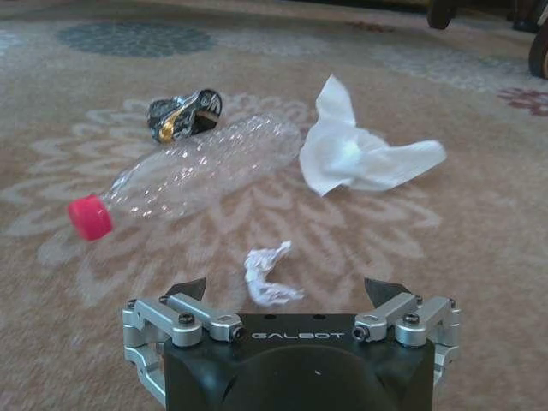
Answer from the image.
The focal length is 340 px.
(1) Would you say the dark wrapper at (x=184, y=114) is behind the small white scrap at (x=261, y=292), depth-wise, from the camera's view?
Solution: yes
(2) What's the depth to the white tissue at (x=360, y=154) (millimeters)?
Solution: about 352mm
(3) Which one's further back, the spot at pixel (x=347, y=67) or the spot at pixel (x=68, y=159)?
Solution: the spot at pixel (x=347, y=67)
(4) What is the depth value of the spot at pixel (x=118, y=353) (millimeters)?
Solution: about 196mm
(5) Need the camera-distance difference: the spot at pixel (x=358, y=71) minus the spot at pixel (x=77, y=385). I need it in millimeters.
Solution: about 554mm
